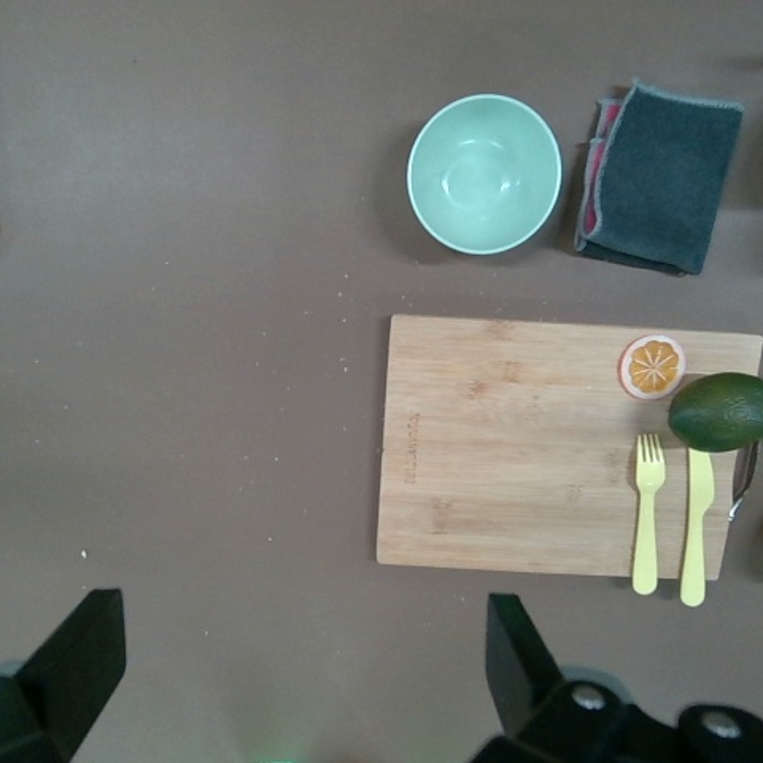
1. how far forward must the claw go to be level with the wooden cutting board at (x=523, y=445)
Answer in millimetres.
393
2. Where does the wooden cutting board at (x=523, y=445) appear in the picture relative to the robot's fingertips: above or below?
above
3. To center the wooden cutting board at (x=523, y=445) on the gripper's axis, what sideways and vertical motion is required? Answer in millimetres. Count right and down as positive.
(171, 42)
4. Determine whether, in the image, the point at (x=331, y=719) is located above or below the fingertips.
below
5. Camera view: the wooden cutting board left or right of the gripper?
right
